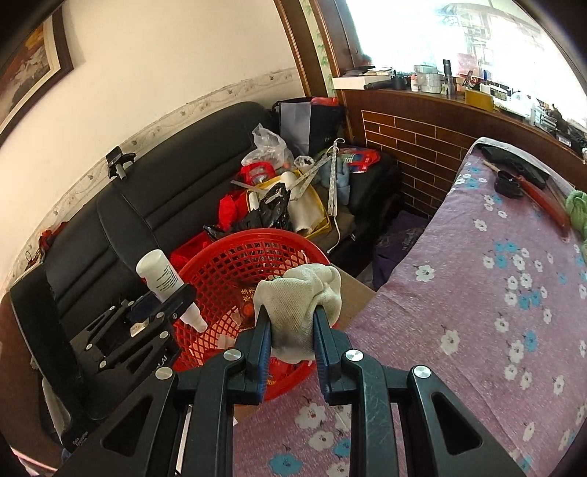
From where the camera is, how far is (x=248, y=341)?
0.091 metres

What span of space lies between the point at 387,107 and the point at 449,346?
36.24 inches

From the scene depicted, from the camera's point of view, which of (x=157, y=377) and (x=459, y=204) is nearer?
(x=157, y=377)

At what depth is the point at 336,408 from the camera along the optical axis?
0.504 feet

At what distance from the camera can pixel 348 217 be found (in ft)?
2.417

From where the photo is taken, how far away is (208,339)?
274mm

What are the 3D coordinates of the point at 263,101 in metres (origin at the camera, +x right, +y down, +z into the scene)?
(-0.157, -0.924, 1.140)

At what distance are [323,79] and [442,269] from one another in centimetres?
129.4

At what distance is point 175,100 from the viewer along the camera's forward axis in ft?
2.844

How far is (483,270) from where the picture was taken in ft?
0.636

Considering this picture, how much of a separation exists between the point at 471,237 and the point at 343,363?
0.277m

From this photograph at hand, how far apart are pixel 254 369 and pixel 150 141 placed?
49.03 inches

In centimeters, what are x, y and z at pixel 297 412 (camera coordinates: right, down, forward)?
(0.7, 13.8, 16.0)

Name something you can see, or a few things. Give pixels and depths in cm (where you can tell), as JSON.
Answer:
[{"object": "wadded off-white cloth", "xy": [299, 294], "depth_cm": 10.5}, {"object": "purple flowered cloth", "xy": [495, 294]}]

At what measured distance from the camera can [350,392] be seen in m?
0.065

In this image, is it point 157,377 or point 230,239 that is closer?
point 157,377

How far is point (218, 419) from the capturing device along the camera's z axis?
1.88 inches

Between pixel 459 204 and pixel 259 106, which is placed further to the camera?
pixel 259 106
